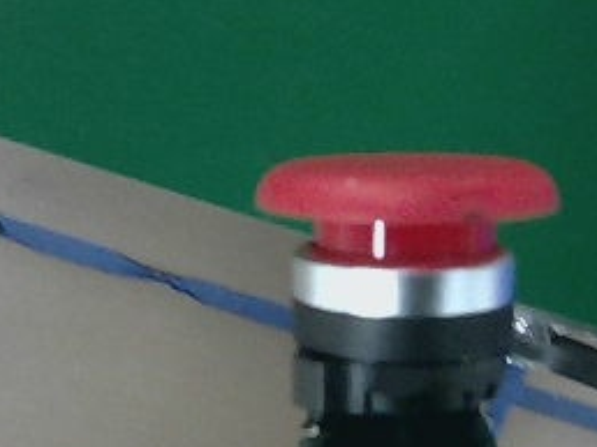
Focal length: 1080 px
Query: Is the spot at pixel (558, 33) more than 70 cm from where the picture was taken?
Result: No.
